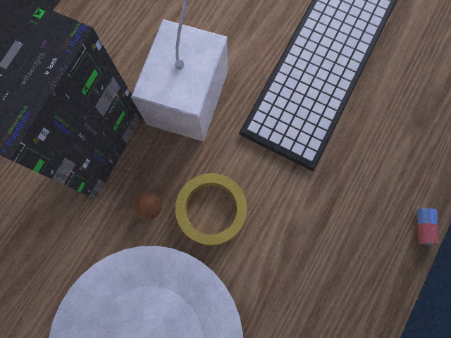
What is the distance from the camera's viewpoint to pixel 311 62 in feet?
1.958

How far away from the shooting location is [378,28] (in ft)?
2.015

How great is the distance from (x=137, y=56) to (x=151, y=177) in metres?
0.214

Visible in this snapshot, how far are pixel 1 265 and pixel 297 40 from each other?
1.901ft

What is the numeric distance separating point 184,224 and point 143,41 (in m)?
0.327

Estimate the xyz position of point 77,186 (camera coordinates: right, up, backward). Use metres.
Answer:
(-0.197, -0.024, -0.486)

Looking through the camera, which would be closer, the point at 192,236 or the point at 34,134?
the point at 34,134

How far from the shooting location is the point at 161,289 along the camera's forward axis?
20.62 inches

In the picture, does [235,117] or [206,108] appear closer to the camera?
[206,108]

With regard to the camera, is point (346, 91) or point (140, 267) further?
point (346, 91)

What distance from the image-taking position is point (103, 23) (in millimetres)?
636

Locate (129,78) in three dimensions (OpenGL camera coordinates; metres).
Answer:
(-0.161, 0.152, -0.610)

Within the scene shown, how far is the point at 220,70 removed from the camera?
0.533 metres

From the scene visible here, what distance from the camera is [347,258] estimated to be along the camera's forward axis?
0.536 m

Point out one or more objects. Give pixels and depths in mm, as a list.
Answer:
- box (64, 103): 380 mm

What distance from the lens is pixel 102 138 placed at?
0.494 metres

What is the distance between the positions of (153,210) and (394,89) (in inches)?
17.17

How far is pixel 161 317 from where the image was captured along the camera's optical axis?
515 millimetres
